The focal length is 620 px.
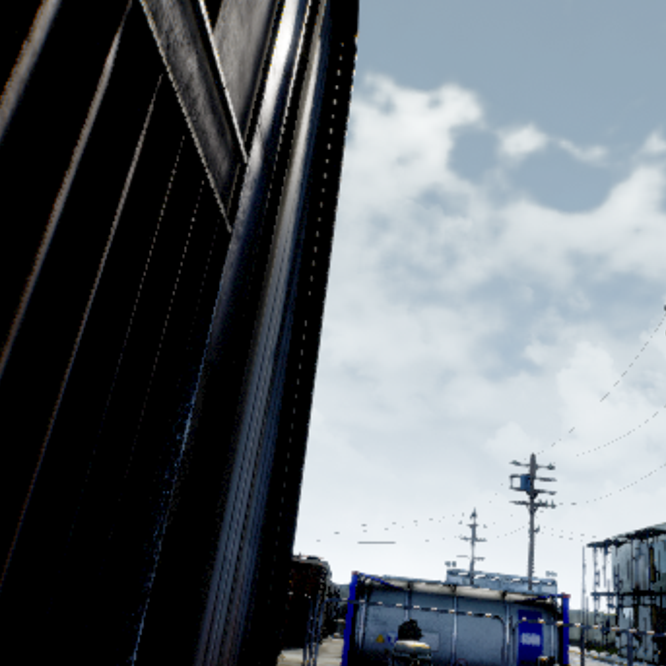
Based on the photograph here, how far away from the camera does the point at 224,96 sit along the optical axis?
4.78 metres

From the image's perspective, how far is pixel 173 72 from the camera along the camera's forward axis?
3.92 meters

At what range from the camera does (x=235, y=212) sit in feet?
17.4

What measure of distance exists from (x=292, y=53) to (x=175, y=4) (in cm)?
422

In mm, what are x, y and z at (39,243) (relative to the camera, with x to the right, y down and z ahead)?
(-1178, -360, 2701)

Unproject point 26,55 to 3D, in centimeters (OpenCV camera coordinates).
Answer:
(-113, -104, 252)

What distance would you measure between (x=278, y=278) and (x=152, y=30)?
16.7 feet

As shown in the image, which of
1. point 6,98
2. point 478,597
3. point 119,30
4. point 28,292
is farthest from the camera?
point 478,597

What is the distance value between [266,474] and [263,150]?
4587mm

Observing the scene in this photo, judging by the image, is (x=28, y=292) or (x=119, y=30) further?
(x=119, y=30)

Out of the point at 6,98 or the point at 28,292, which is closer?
the point at 6,98

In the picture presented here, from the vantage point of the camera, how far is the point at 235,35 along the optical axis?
5029 mm

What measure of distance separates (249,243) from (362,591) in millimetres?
15615

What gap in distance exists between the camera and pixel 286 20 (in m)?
7.30

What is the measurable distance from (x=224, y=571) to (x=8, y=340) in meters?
5.32

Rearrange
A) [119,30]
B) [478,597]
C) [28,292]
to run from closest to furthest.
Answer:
1. [28,292]
2. [119,30]
3. [478,597]

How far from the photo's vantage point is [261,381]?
26.4ft

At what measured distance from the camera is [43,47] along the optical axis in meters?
2.74

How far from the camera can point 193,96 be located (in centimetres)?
426

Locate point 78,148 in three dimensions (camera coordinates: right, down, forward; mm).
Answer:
(-1106, -813, 2928)

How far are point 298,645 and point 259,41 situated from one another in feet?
90.3

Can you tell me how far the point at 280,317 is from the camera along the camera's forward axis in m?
8.88
